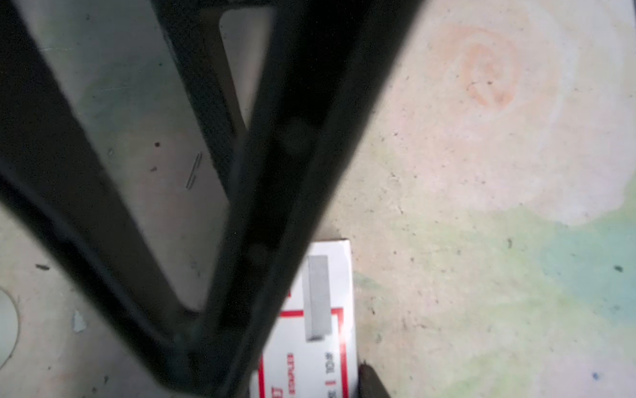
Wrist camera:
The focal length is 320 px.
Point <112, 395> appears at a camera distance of 10.1 centimetres.
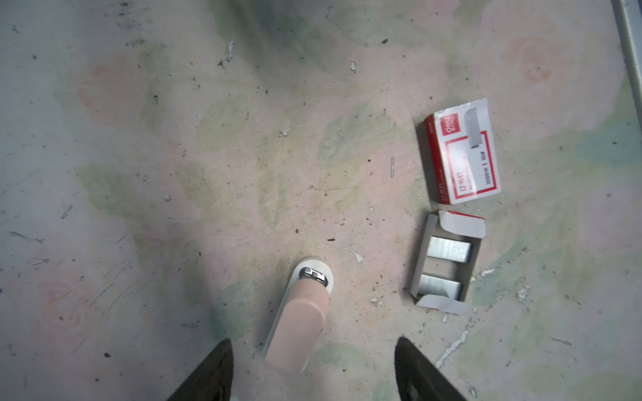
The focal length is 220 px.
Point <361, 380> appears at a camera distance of 16.3 centimetres.
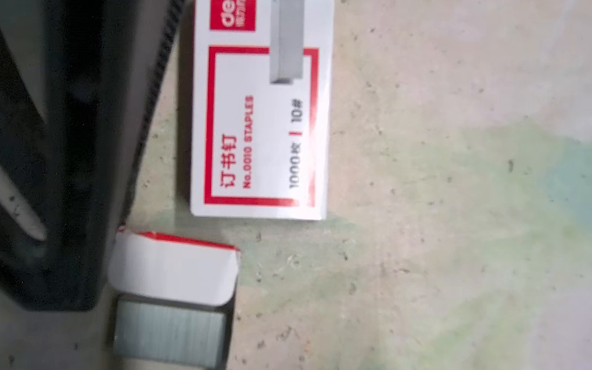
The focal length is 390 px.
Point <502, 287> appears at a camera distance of 10.5 centimetres.
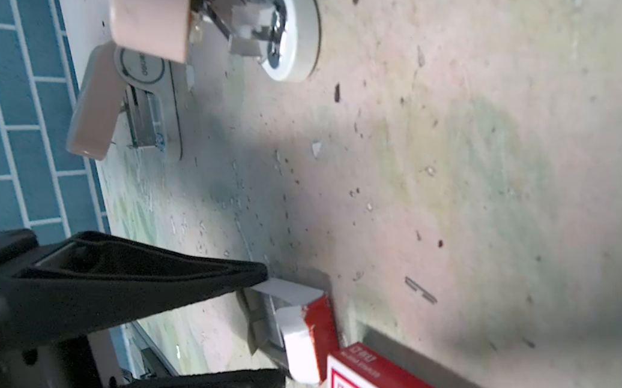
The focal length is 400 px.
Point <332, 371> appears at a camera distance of 12.3 centimetres.
